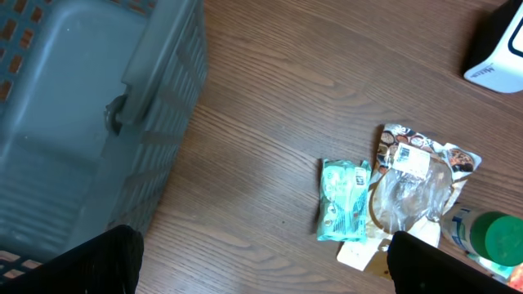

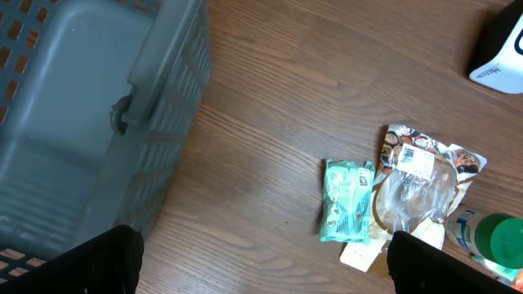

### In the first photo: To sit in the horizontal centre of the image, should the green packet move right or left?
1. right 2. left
2

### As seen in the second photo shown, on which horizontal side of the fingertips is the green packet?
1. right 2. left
1

